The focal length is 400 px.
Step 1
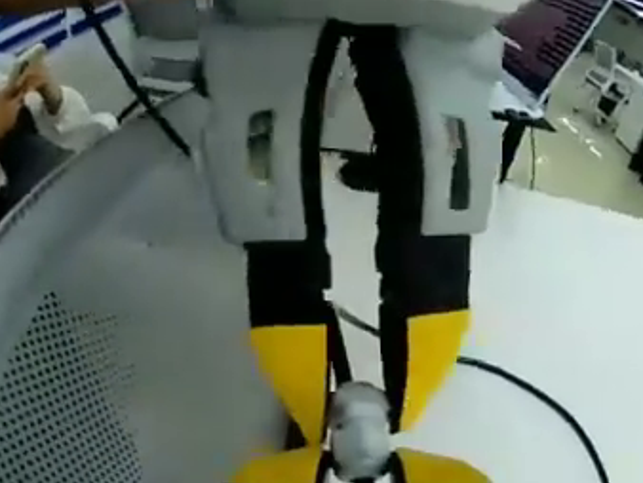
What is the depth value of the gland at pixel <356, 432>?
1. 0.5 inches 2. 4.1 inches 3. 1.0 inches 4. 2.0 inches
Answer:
2. 4.1 inches
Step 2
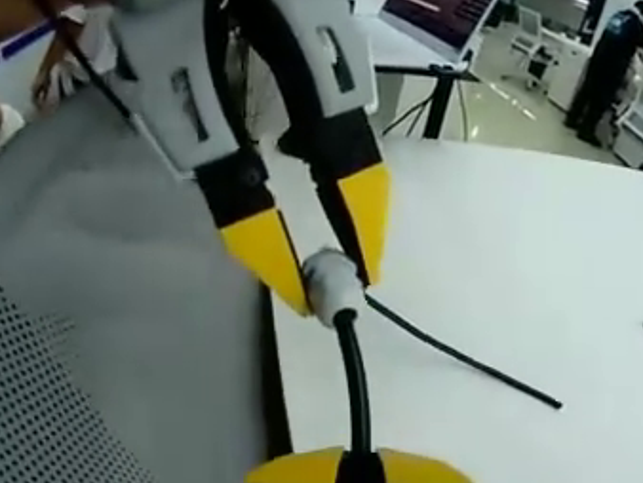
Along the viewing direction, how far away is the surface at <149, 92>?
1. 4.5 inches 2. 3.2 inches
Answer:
1. 4.5 inches
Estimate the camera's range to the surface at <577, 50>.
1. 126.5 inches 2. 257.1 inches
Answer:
1. 126.5 inches
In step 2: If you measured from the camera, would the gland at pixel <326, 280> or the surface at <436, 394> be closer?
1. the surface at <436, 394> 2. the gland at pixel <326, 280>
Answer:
2. the gland at pixel <326, 280>
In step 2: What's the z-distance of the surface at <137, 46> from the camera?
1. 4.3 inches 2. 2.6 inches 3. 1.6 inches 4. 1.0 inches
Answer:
1. 4.3 inches
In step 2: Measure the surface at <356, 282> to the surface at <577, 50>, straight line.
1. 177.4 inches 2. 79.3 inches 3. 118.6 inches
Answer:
1. 177.4 inches
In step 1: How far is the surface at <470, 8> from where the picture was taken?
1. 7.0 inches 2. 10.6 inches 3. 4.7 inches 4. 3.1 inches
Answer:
4. 3.1 inches
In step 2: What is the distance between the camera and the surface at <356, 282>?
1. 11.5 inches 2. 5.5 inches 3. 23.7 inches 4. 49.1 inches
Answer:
2. 5.5 inches
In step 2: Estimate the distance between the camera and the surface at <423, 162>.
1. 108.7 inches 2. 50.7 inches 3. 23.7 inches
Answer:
3. 23.7 inches
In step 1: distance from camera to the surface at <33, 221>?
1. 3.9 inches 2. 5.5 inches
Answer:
2. 5.5 inches
